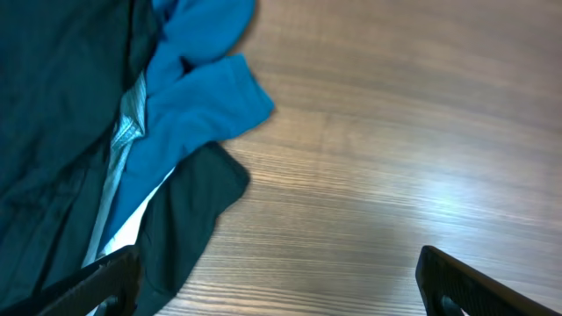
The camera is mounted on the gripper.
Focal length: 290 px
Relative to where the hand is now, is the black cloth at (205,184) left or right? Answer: left
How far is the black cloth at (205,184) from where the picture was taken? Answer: 0.312 meters
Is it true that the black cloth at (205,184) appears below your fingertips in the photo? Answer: no
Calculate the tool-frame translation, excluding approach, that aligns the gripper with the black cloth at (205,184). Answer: 0.083 meters left and 0.091 meters down
